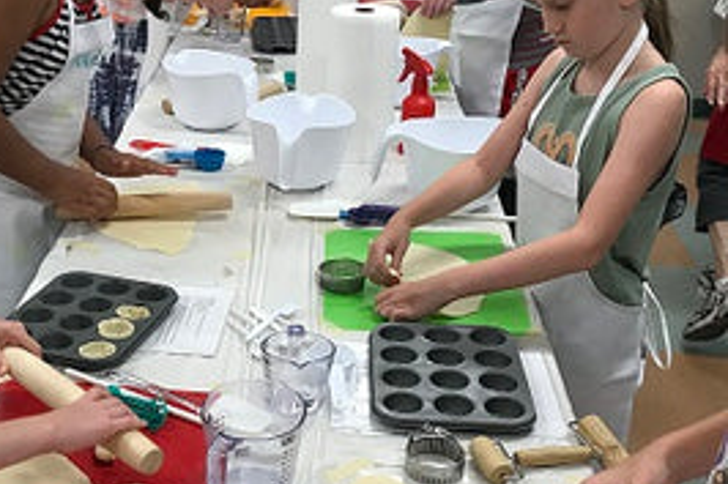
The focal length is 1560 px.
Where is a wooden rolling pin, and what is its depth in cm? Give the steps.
Location: (168, 203)
Opposite edges: (58, 211), (231, 200)
Apparent size = √((231 − 58)² + (211 − 200)²) = 173 px
Real size ≈ 24.5 cm
Distance = focal length × real size / apparent size = 1560 × 24.5 / 173 = 220.9 cm
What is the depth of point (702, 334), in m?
3.295
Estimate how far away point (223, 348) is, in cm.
187.2
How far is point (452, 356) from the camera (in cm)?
180.5
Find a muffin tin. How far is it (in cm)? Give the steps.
Location: (94, 318)
Opposite edges: (15, 318), (176, 302)
Apparent size = √((176 − 15)² + (318 − 302)²) = 162 px
Real size ≈ 19.5 cm
Distance = focal length × real size / apparent size = 1560 × 19.5 / 162 = 187.8 cm
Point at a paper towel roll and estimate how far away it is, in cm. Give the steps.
Location: (365, 72)
Opposite edges: (362, 6), (368, 162)
Apparent size = √((368 − 362)² + (162 − 6)²) = 156 px
Real size ≈ 25.3 cm
Distance = focal length × real size / apparent size = 1560 × 25.3 / 156 = 253.0 cm
